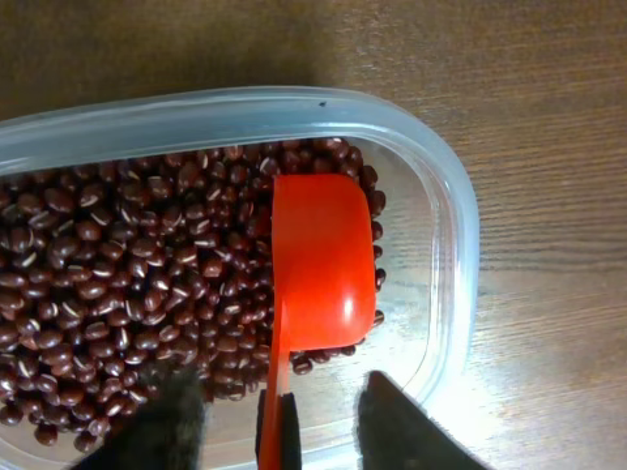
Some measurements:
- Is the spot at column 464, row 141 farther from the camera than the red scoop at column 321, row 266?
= yes
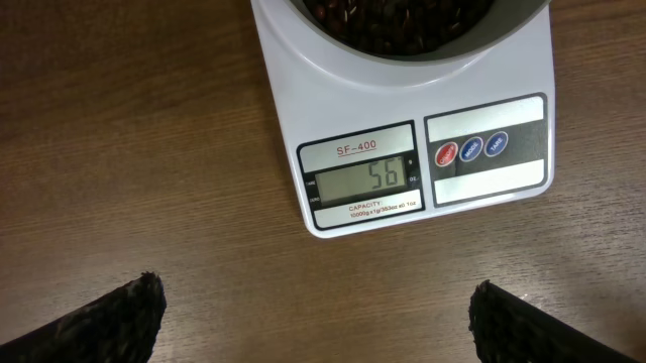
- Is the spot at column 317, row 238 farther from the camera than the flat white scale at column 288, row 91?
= yes
